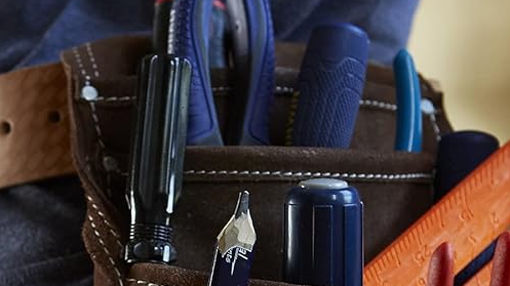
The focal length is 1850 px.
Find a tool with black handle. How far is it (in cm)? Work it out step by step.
Location: (156, 156)
Endpoints: (148, 260), (166, 55)
Size in pixels = √((166 − 148)² + (260 − 55)²) = 206 px
Actual size ≈ 7.6 cm
Depth = focal length × actual size ÷ size in pixels = 1850 × 7.6 ÷ 206 = 68.3 cm
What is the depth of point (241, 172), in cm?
70.7
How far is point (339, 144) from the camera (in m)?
0.738
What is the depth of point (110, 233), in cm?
69.4
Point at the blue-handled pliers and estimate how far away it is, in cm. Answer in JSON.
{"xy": [242, 39], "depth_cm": 74.1}
